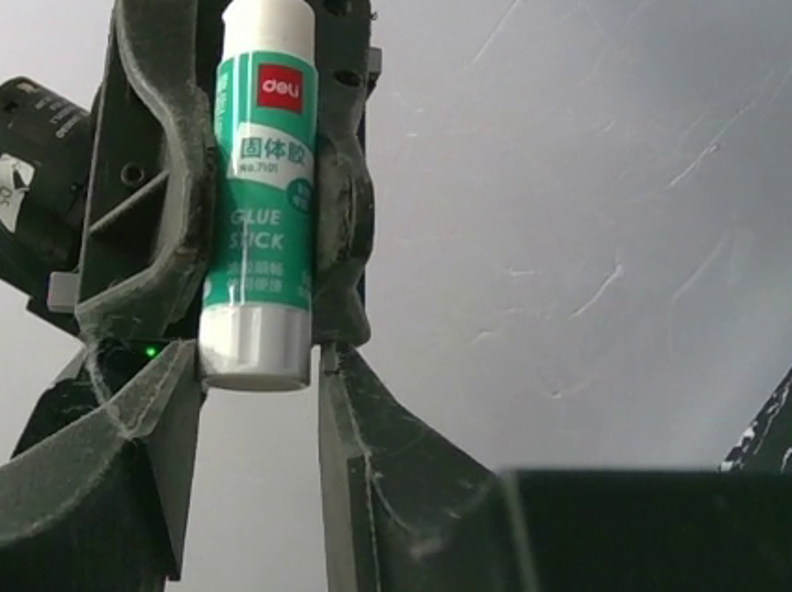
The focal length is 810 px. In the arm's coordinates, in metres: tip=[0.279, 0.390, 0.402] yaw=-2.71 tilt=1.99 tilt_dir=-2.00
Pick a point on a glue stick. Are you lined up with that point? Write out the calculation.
Glue stick: pixel (254, 328)
Spot straight below the gripper: (255, 358)
Error right in the picture ≈ 0.005 m
Error up in the picture ≈ -0.015 m (measured in the arm's xy plane; from this camera angle, the point appears above the landing spot)
Picture right, in the arm's axes = (cos(yaw), sin(yaw)) = (cos(-2.71), sin(-2.71)) = (-0.908, -0.418)
Picture up, in the arm's axes = (-sin(yaw), cos(yaw)) = (0.418, -0.908)
Move = error right · picture right + error up · picture up = 0.005 · (-0.908, -0.418) + (-0.015) · (0.418, -0.908) = (-0.011, 0.012) m
Goal = tip + move = (0.279, 0.390) + (-0.011, 0.012) = (0.268, 0.402) m
Distance to move = √((-0.011)² + 0.012²) = 0.016 m
Lined up (within 0.02 m)? 0.016 < 0.02, so yes
